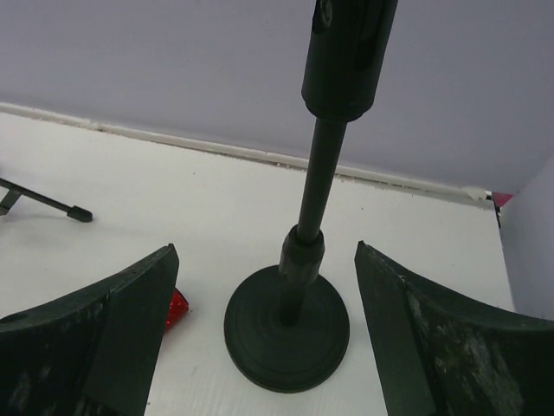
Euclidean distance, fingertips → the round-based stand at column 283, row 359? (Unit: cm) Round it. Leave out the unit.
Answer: 16
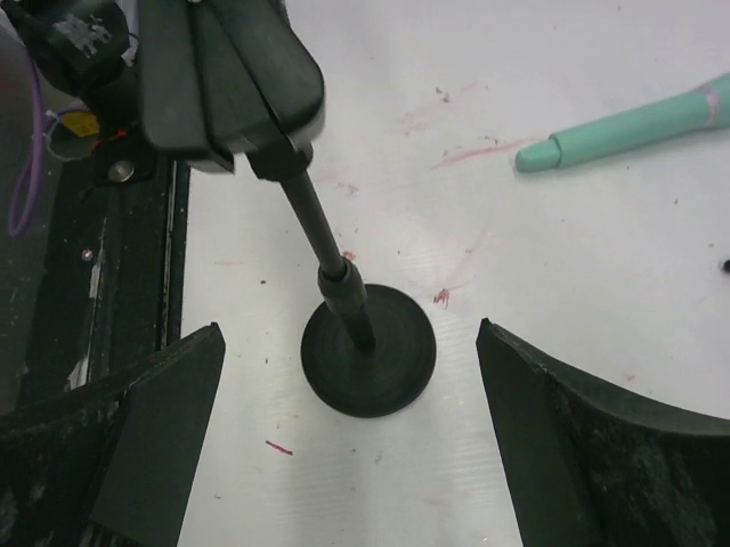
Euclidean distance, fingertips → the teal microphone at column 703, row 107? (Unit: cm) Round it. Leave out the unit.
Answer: 42
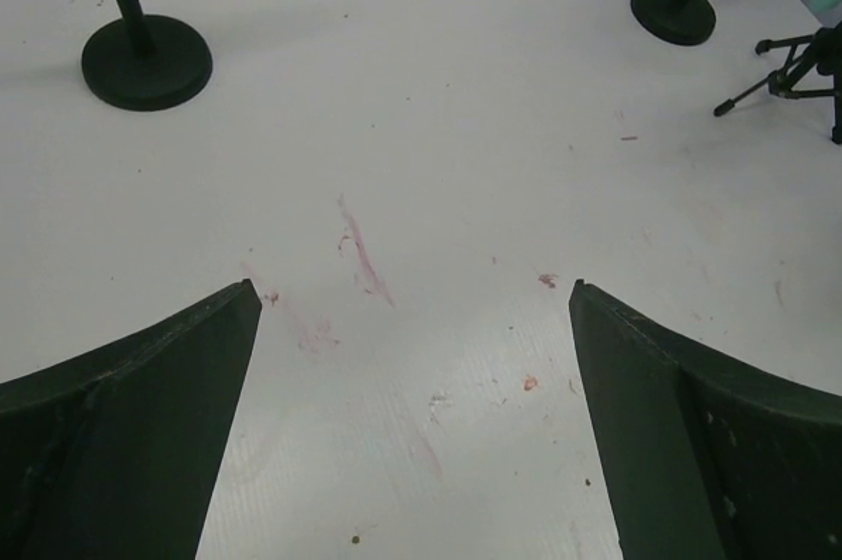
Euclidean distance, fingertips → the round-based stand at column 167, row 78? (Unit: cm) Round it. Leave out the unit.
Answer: 45
